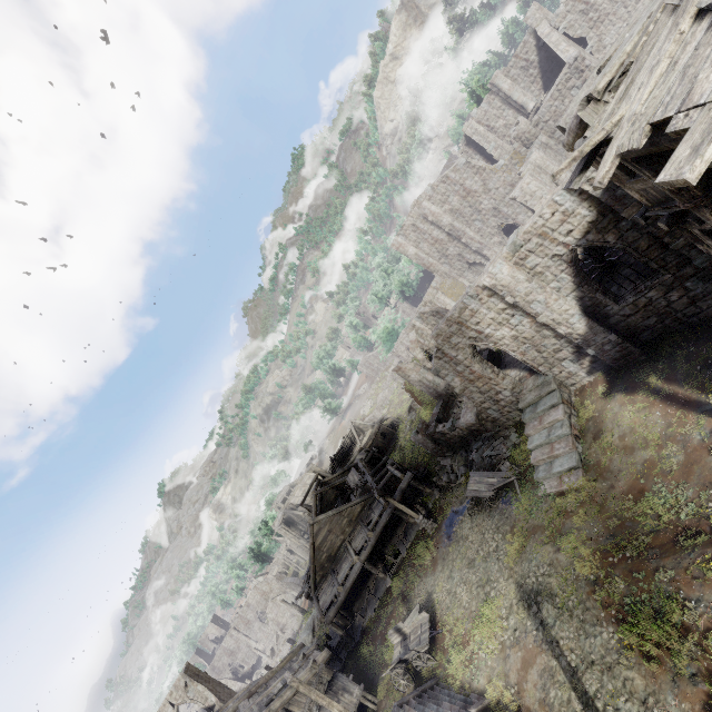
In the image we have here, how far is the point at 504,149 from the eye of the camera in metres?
36.8

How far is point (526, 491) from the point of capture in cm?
1741

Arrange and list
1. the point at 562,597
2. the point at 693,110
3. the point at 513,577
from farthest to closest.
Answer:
the point at 513,577 > the point at 562,597 > the point at 693,110

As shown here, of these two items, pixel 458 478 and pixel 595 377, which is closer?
pixel 595 377

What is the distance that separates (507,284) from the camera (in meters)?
15.4

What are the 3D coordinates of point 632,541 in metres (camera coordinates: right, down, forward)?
(9.29, 6.23, 11.97)

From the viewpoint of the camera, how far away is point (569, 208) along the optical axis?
1288 centimetres

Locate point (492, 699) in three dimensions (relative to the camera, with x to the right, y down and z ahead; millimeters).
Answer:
(4821, 12141, 12594)

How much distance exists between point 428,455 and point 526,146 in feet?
86.9

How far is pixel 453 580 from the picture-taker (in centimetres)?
1875

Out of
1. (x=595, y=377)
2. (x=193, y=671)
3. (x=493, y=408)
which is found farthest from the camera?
(x=193, y=671)

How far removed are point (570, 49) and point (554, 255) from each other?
863 inches

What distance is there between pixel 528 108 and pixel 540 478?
34.8 m

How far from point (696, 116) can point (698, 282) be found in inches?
497

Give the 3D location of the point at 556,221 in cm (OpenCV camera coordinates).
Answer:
(753, -502, 1334)

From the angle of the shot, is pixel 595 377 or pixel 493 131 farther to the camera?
pixel 493 131

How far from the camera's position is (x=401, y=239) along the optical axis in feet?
127

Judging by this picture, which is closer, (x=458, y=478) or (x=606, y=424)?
(x=606, y=424)

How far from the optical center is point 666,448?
1273 cm

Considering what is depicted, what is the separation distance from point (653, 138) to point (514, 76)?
123 ft

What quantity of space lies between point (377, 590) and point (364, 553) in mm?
2731

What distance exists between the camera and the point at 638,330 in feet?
48.6

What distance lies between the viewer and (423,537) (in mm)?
24391
